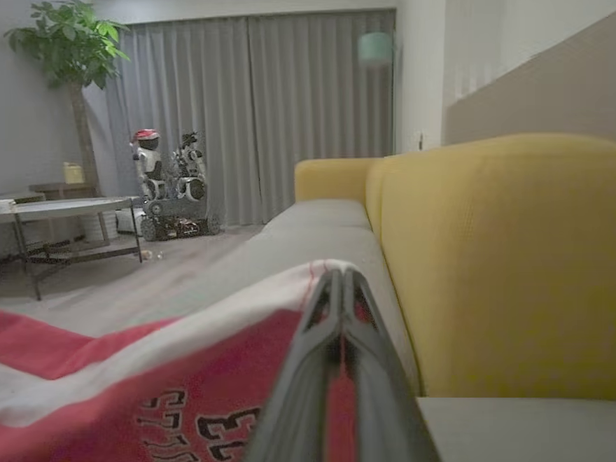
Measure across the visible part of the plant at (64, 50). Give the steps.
True span ≈ 62.9 cm
Edge pixels: (43, 72), (97, 17)
Span in pixels = √((97 − 43)² + (72 − 17)²) = 77 px
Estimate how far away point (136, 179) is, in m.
3.47
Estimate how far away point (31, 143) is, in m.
2.64
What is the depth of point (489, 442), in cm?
33.6
